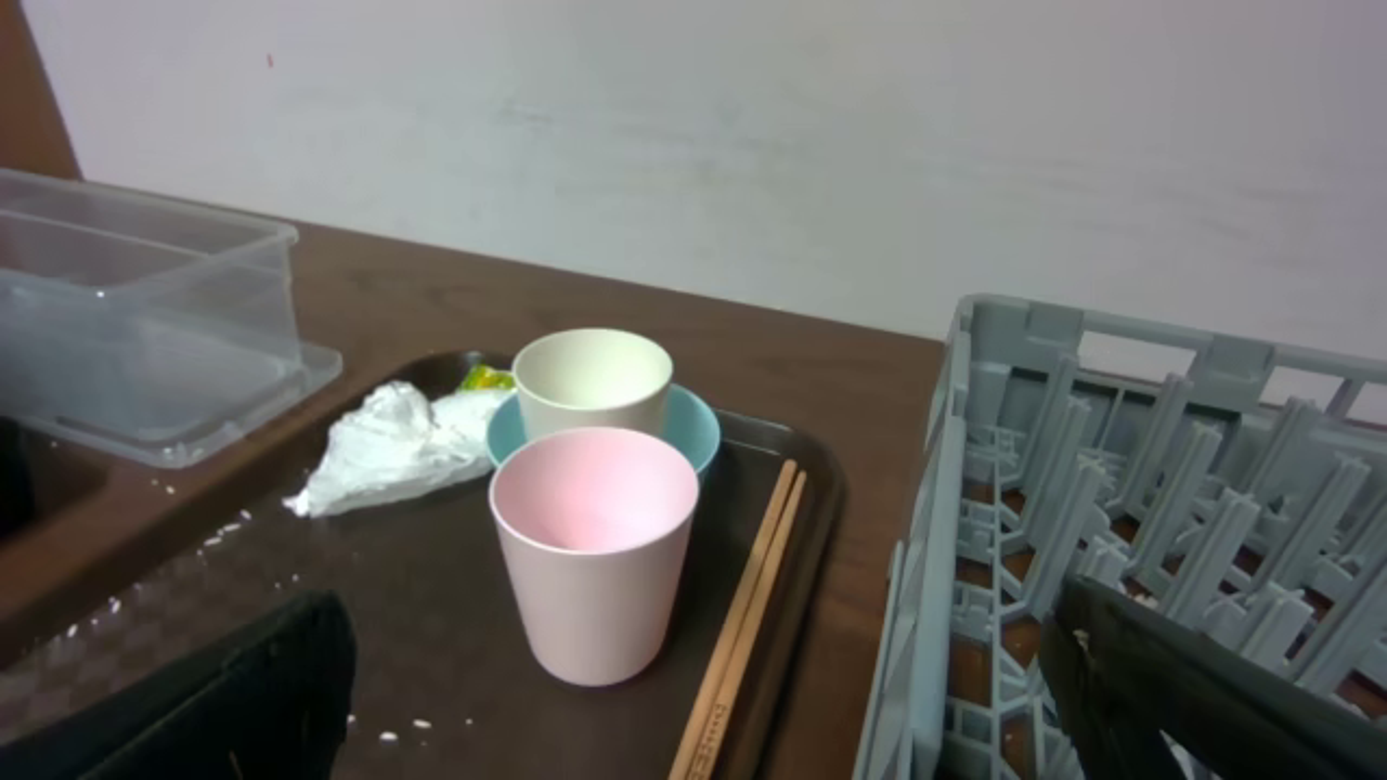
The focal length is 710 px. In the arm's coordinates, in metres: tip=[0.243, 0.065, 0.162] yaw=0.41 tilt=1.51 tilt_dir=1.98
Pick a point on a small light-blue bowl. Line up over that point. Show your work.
Small light-blue bowl: at (690, 434)
Spot straight below the gripper: below the picture
Error right in the picture ≈ 0.003 m
Error up in the picture ≈ 0.252 m
Picture right, in the arm's axes = (cos(yaw), sin(yaw)) = (cos(0.41), sin(0.41)) = (0.917, 0.399)
Picture up, in the arm's axes = (-sin(yaw), cos(yaw)) = (-0.399, 0.917)
Move = error right × picture right + error up × picture up = 0.003 × (0.917, 0.399) + 0.252 × (-0.399, 0.917) = (-0.098, 0.232) m
Goal = tip + move = (0.243, 0.065) + (-0.098, 0.232) = (0.145, 0.297) m
Length of the move = √((-0.098)² + 0.232²) = 0.252 m
Lined up to begin with (within 0.02 m)? 0.252 ≥ 0.02, so no
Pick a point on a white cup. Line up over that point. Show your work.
White cup: at (594, 371)
Spot straight below the gripper: below the picture
Error right in the picture ≈ -0.047 m
Error up in the picture ≈ 0.251 m
Picture right, in the arm's axes = (cos(yaw), sin(yaw)) = (cos(0.41), sin(0.41)) = (0.917, 0.399)
Picture up, in the arm's axes = (-sin(yaw), cos(yaw)) = (-0.399, 0.917)
Move = error right × picture right + error up × picture up = -0.047 × (0.917, 0.399) + 0.251 × (-0.399, 0.917) = (-0.143, 0.211) m
Goal = tip + move = (0.243, 0.065) + (-0.143, 0.211) = (0.100, 0.276) m
Length of the move = √((-0.143)² + 0.211²) = 0.255 m
Lined up to begin with (within 0.02 m)? 0.255 ≥ 0.02, so no
